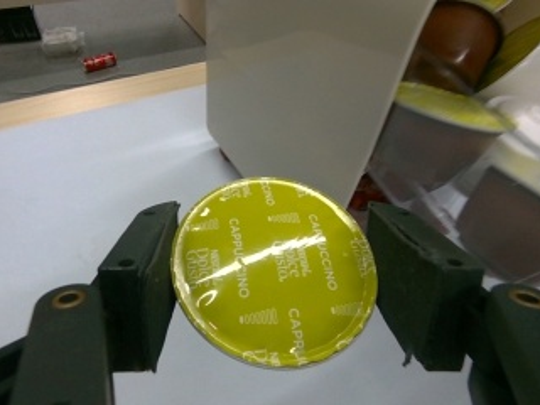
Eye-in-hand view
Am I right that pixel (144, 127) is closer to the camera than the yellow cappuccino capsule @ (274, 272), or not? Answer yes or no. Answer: no
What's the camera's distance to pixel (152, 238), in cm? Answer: 7.9cm
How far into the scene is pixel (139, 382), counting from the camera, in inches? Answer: 7.6in
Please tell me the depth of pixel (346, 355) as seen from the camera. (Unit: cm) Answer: 22.2cm
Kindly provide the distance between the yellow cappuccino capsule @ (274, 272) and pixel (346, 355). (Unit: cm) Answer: 15.8cm
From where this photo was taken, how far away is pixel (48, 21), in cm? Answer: 176.7cm
